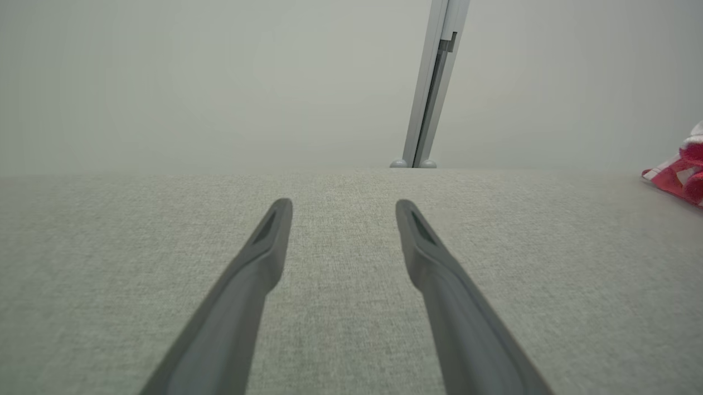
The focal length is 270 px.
**How far is the grey post at (428,108) away from pixel (497,289) (millimetres)?**
504

**Does pixel (126,40) or pixel (580,180) sit farther from the camera?**
pixel (126,40)

**Quick check: how far is pixel (458,133) from pixel (126,40) (millimetres)?**
662

**Give me the range from the camera to the grey post at (428,108). (in millimetres)**
590

**More than 300 millimeters between the camera and pixel (458,133)?**
Yes.

**What depth would a depth sensor at the camera report for pixel (644,248) (millimetres)?**
200

**Range to pixel (571,185) (millimetres)?**
297

**Is it more than 230 millimeters from the camera to pixel (497,289)?**
No.

